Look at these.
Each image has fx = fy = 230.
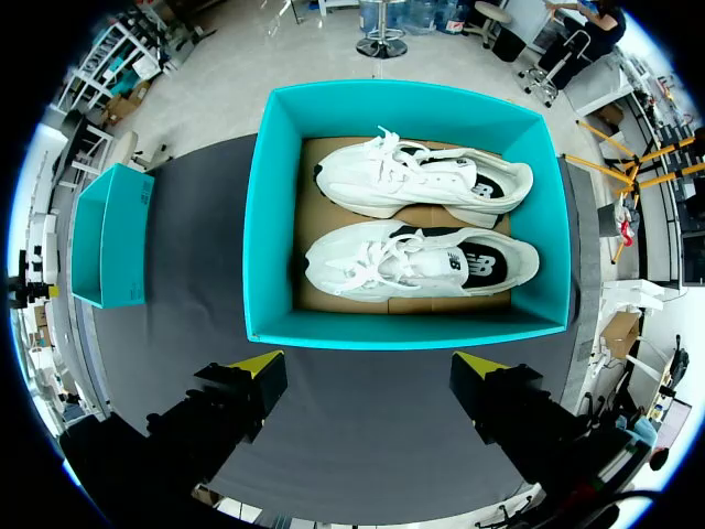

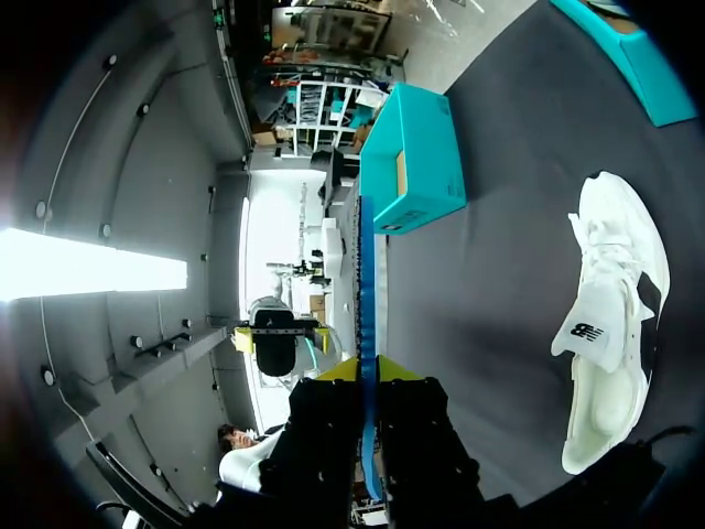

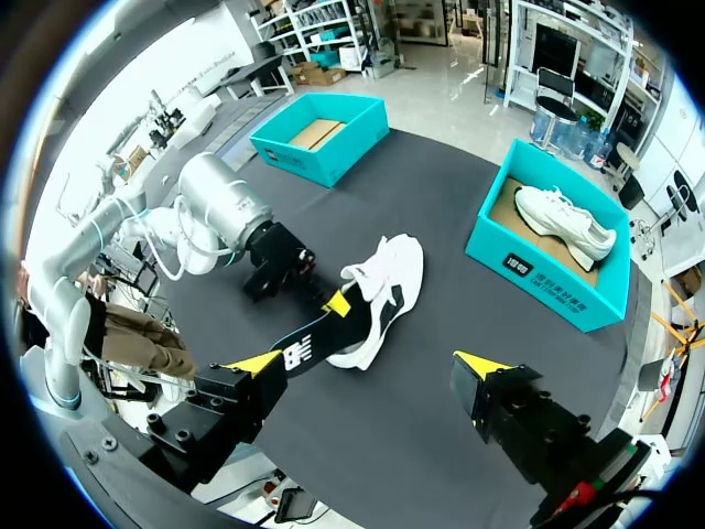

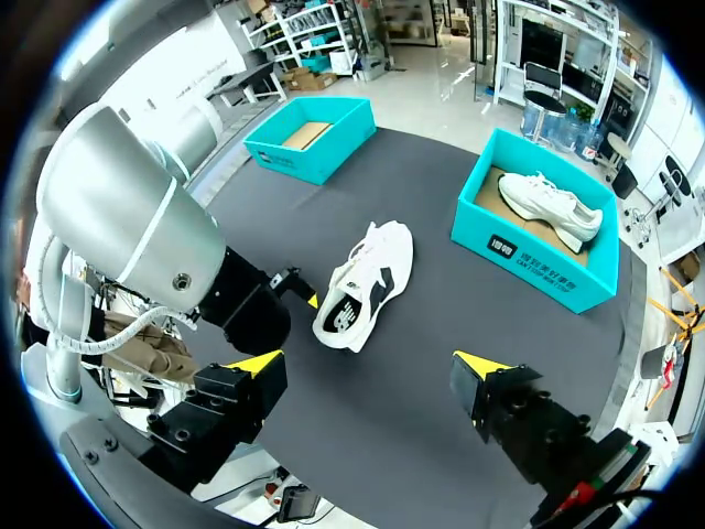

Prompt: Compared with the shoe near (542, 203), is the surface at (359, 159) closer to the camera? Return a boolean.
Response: False

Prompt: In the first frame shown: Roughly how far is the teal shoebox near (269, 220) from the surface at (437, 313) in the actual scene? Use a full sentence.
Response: The teal shoebox near (269, 220) and the surface at (437, 313) are 0.266 m apart.

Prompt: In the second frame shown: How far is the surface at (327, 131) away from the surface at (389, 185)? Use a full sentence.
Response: The surface at (327, 131) and the surface at (389, 185) sit about 4.165 m from each other.

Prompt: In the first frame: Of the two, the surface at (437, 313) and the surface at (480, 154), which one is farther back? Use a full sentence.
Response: Depth comparison of the surface at (437, 313) and the surface at (480, 154): the farther is the surface at (437, 313).

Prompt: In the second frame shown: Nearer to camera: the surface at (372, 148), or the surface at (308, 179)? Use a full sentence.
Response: Out of the surface at (372, 148) and the surface at (308, 179), closest to the camera is the surface at (372, 148).

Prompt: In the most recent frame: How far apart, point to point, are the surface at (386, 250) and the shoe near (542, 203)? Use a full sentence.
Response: Going straight from the surface at (386, 250) to the shoe near (542, 203) covers 0.383 m.

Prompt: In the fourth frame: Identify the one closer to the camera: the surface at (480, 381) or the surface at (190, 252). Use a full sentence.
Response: Between the surface at (480, 381) and the surface at (190, 252), the one closer to the camera is the surface at (480, 381).

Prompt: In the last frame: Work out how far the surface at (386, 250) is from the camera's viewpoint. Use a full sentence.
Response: The camera sees the surface at (386, 250) at a depth of 0.448 m.

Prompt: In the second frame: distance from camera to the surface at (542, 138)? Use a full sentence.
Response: The z-distance from the camera to the surface at (542, 138) is 0.225 m.

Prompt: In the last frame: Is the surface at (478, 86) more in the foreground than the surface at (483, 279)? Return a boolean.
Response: False

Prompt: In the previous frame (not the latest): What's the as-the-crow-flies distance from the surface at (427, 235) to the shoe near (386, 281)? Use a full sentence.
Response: The segment joining the surface at (427, 235) and the shoe near (386, 281) has a length of 0.187 m.

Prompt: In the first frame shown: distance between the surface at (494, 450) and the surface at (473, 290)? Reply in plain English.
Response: Straight-line distance, the surface at (494, 450) to the surface at (473, 290): 0.424 m.

